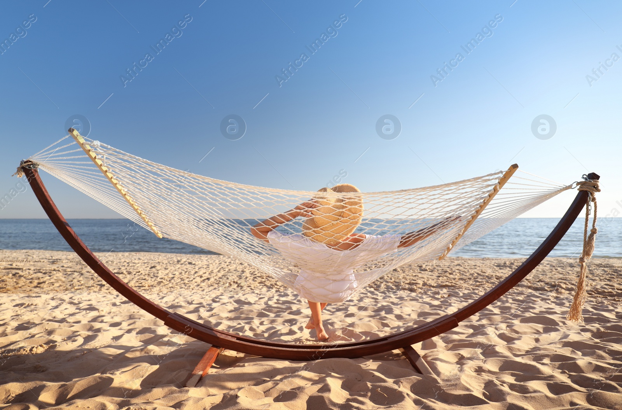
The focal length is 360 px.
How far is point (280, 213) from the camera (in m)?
1.977
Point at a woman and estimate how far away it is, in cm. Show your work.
Location: (331, 247)
Opposite edges: (288, 258), (458, 217)
Span in the image = √((458 - 288)² + (258 - 217)²) = 175 px
Actual span ≈ 98.7 cm
Depth = focal length · actual span / span in the image = 360 · 98.7 / 175 = 203.0 cm
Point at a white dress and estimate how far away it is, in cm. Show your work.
Location: (329, 264)
Opposite edges: (283, 255), (396, 249)
Span in the image = √((396 - 283)² + (255 - 249)²) = 113 px
Actual span ≈ 62.5 cm
Depth = focal length · actual span / span in the image = 360 · 62.5 / 113 = 199.1 cm
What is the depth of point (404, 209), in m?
1.949
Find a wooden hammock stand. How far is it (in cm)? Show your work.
Location: (286, 348)
Opposite edges: (68, 244), (512, 287)
Span in the image = √((512 - 68)² + (287 - 244)²) = 446 px
Actual span ≈ 230.3 cm
Depth = focal length · actual span / span in the image = 360 · 230.3 / 446 = 185.9 cm
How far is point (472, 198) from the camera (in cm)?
176.4
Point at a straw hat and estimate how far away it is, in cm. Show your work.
Location: (334, 215)
Opposite edges: (314, 240), (356, 187)
Span in the image = √((356 - 314)² + (240 - 187)²) = 68 px
Actual span ≈ 38.5 cm
Depth = focal length · actual span / span in the image = 360 · 38.5 / 68 = 203.8 cm
